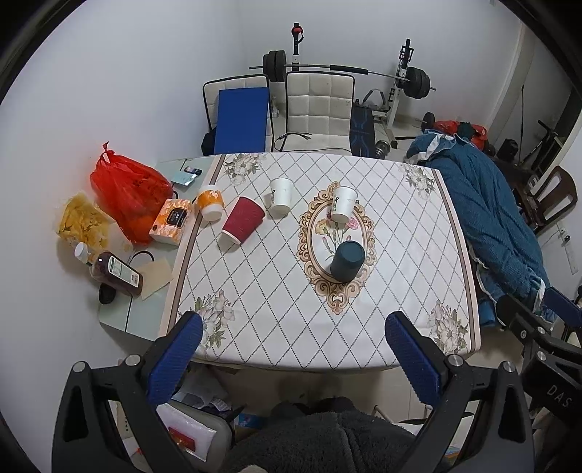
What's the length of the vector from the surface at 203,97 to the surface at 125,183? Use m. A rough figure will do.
About 0.89m apart.
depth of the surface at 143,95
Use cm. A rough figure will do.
The surface at 143,95 sits about 56cm away.
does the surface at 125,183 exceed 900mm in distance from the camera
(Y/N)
N
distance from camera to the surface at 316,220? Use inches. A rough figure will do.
I'd estimate 24in.
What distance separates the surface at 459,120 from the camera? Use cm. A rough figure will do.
I'd estimate 184cm.
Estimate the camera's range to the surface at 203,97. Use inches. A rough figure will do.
Depth: 40in.
